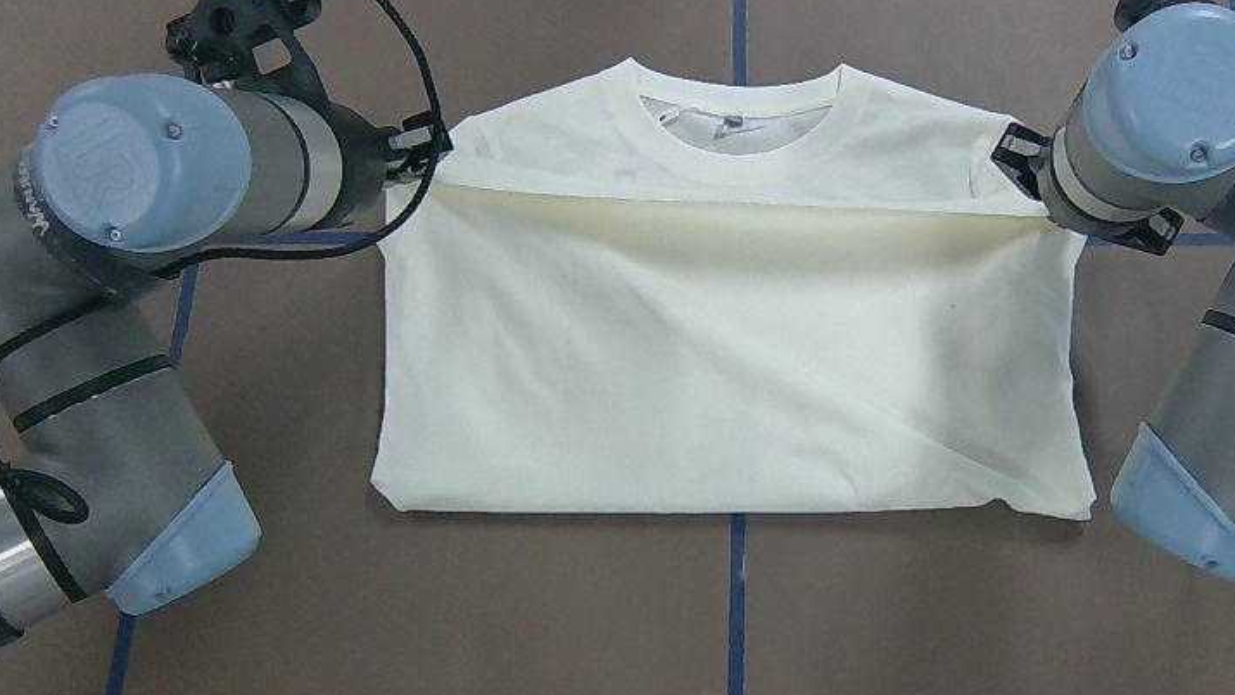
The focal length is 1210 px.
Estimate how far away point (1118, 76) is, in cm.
52.9
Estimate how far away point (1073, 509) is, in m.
0.807
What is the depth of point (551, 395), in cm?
84.0
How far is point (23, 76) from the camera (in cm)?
93.8
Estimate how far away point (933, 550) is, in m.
0.820
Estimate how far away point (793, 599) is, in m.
0.805
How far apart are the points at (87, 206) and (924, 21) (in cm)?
65.4
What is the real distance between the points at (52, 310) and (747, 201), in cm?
46.0
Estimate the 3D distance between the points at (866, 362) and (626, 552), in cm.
21.3
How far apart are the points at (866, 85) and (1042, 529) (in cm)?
36.6
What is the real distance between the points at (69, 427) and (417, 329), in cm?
29.7
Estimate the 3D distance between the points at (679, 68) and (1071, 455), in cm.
42.6
